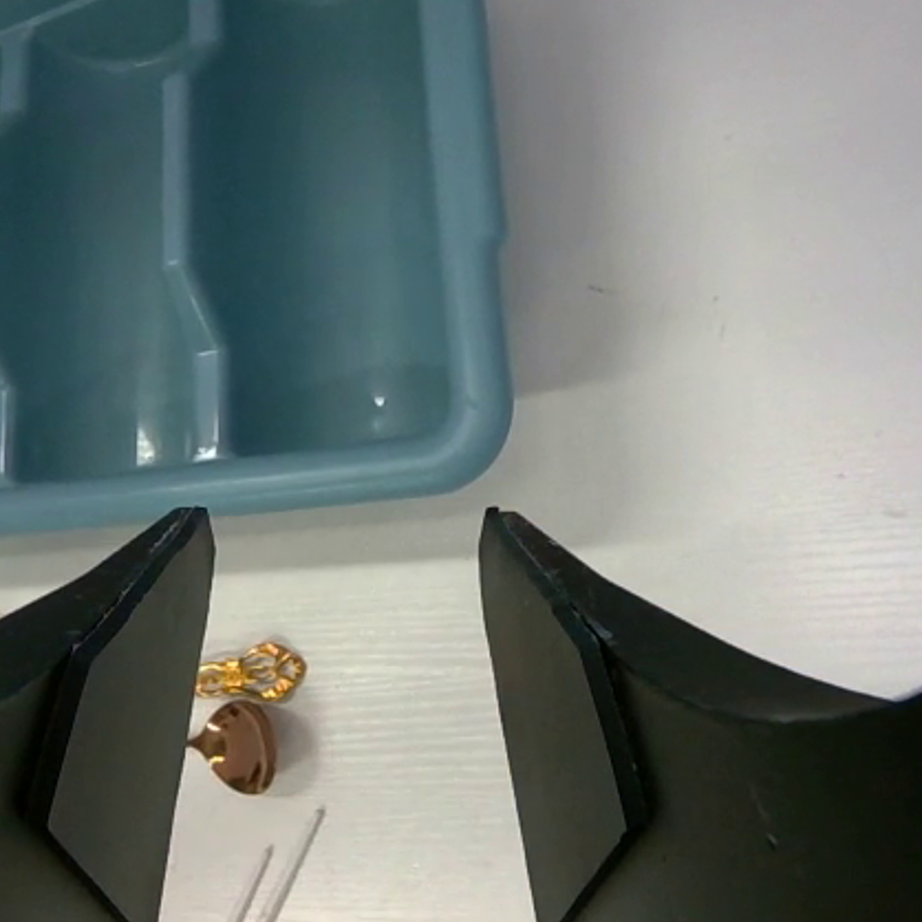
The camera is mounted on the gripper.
Q: If the robot picked up the tray at pixel (x=87, y=488) and carried it over to the copper spoon at pixel (x=241, y=748), would it move up or down in the image? Format: JSON
A: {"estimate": "down"}
Q: Is the copper spoon at pixel (x=241, y=748) to the right of the fingers? Format: JSON
A: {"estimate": false}
Q: If the robot picked up the copper spoon at pixel (x=241, y=748), which horizontal direction would it need to carry it to reach the tray at pixel (x=87, y=488)? Format: JSON
A: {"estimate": "left"}
